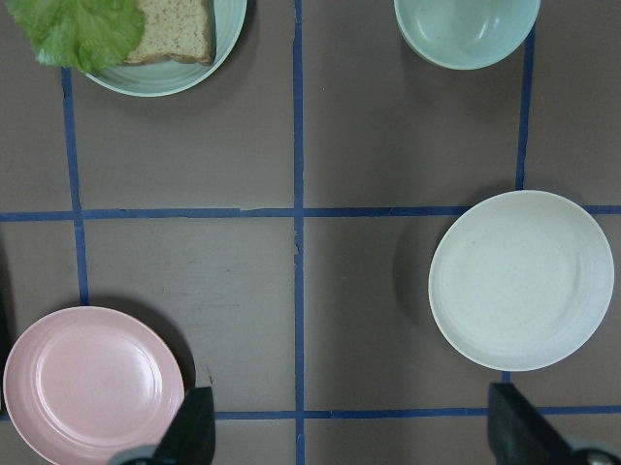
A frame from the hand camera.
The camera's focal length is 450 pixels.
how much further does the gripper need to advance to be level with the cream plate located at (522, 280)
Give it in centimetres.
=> It's 34.5 centimetres.
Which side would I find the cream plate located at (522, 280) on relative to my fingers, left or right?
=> Right!
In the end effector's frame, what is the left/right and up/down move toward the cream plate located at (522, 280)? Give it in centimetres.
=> Go 22.0 centimetres right and 3.3 centimetres down.
